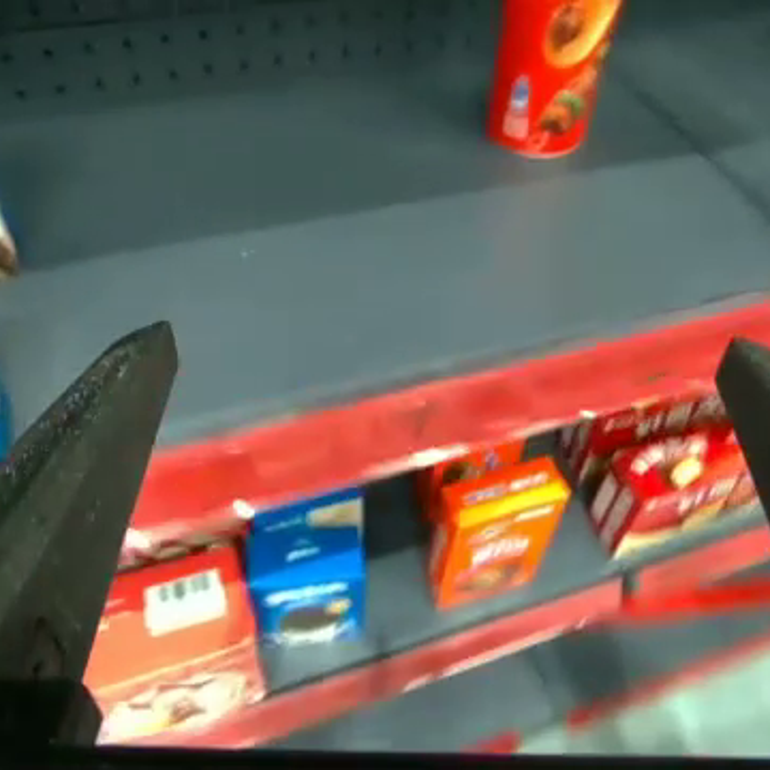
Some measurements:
Width across the blue box at <302, 559>, please. Give it in cm. No need to be exact. Return JSON.

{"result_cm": 9}

which one closer to camera, the red can at <527, 86> or the blue box at <302, 559>? Return JSON.

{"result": "red can"}

Estimate the distance that separates the blue box at <302, 559> and the red box at <674, 480>. Give it in cm. No need to be exact. Return JSON.

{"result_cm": 36}

